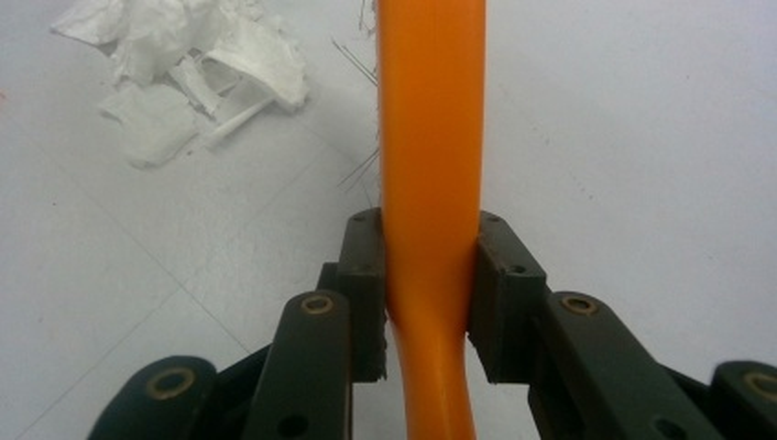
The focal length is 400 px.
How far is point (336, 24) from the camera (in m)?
0.231
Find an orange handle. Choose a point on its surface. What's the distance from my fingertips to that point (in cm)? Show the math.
Where the fingertips would meet: pixel (419, 242), depth ≈ 11.2 cm
Orange handle: pixel (429, 30), depth ≈ 7.8 cm
Ahead = object depth − fingertip depth = 7.8 − 11.2 = -3.4 cm
Right of the fingertips ≈ -0.1 cm
Down from the fingertips ≈ -4.4 cm
Straight-line distance = √(ahead² + right² + down²) = √((-3.4)² + (-0.1)² + (-4.4)²) = 5.6 cm
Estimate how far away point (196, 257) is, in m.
0.169
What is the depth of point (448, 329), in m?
0.091
